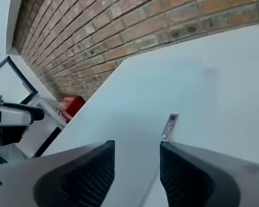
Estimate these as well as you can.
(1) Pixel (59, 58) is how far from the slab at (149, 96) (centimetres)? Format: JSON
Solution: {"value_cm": 99.8}
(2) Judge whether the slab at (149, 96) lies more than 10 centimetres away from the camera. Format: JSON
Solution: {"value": true}
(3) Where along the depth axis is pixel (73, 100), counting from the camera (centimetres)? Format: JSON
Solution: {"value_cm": 133.1}
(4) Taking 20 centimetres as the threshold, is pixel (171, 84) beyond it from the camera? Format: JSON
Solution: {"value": true}
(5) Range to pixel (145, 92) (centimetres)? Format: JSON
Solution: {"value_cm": 36.3}
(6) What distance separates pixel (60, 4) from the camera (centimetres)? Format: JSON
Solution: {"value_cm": 59.5}
